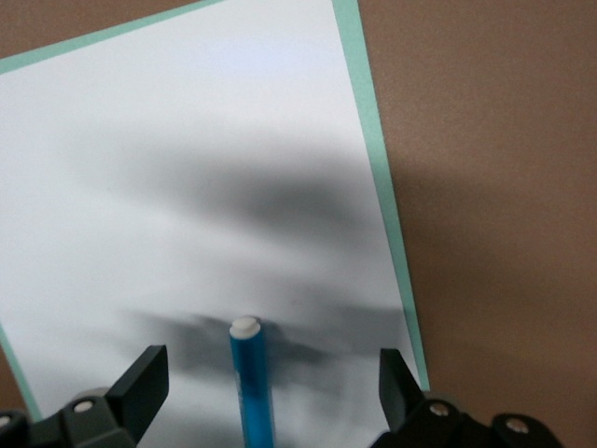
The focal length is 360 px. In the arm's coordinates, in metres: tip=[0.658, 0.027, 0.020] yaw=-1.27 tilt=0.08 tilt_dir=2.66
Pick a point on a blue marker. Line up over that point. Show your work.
Blue marker: at (252, 387)
Spot straight below the gripper: (281, 334)
Offset right in the image: about -0.014 m
Offset up in the image: about -0.023 m
Image right, in the arm's axes = (cos(yaw), sin(yaw)) = (cos(-1.27), sin(-1.27)) = (0.296, -0.955)
Image up, in the arm's axes = (-sin(yaw), cos(yaw)) = (0.955, 0.296)
Move = offset right * image right + offset up * image up = -0.014 * (0.296, -0.955) + (-0.023) * (0.955, 0.296) = (-0.026, 0.007) m
Target = tip + move = (0.658, 0.027) + (-0.026, 0.007) = (0.632, 0.034) m
Distance to move = sqrt((-0.026)^2 + 0.007^2) = 0.027 m
Lined up to begin with (within 0.02 m)? 0.027 >= 0.02, so no
